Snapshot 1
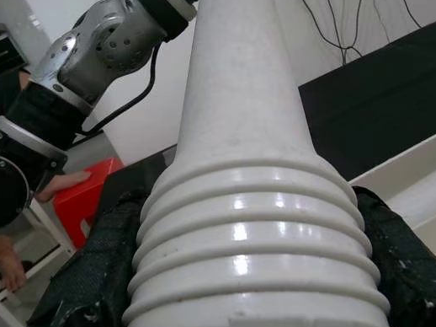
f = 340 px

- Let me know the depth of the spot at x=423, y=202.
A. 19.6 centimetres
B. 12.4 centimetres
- A
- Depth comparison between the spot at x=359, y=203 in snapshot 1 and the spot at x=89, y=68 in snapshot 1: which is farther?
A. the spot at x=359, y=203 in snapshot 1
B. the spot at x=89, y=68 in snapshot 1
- B
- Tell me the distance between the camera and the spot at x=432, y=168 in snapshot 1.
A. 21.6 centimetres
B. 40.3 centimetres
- A
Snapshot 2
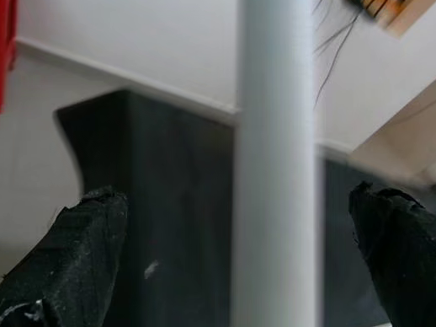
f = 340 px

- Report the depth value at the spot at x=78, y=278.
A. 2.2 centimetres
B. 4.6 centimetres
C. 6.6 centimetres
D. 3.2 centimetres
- C
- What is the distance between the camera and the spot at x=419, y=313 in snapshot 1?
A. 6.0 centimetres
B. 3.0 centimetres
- A
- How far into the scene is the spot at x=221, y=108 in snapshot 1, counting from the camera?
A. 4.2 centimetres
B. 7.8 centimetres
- B
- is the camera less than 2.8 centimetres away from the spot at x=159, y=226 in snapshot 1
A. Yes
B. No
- B
